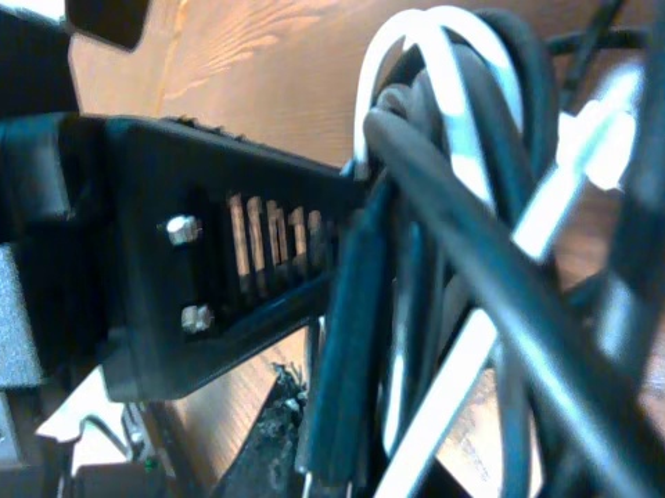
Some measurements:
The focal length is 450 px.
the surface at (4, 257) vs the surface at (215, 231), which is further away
The surface at (215, 231)
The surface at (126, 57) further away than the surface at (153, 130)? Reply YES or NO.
YES
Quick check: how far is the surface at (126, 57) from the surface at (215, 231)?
0.864 metres
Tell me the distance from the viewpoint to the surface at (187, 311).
0.097 metres
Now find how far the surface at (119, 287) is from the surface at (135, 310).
0.006 metres
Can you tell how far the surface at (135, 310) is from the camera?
0.091 metres
